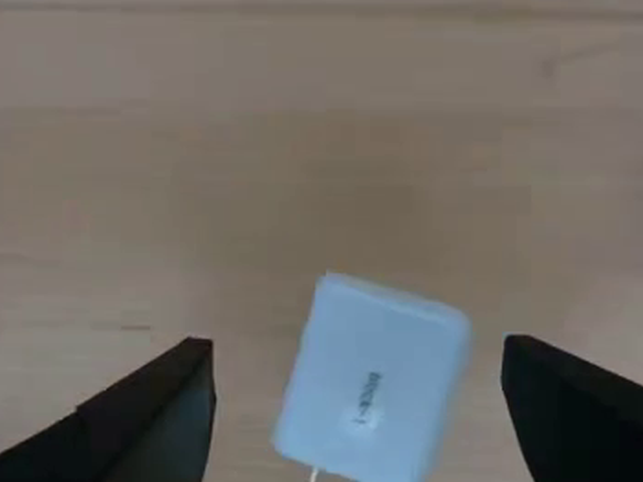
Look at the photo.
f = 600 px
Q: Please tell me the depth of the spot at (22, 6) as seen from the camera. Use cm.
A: ~16.7 centimetres
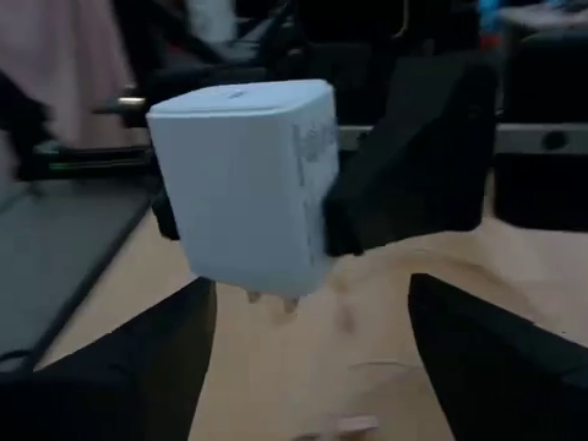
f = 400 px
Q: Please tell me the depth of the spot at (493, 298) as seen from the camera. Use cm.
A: ~33.1 centimetres
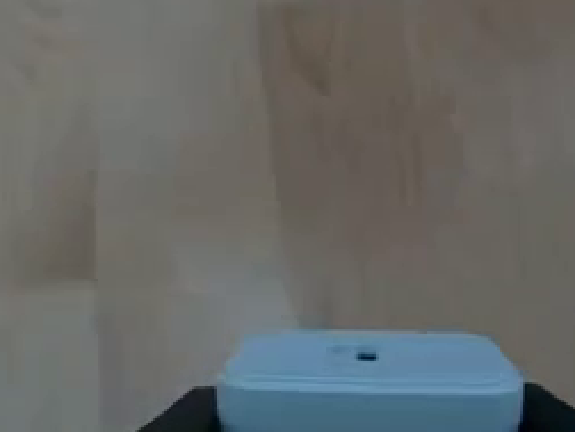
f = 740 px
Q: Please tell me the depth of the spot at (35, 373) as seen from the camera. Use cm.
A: ~15.4 centimetres
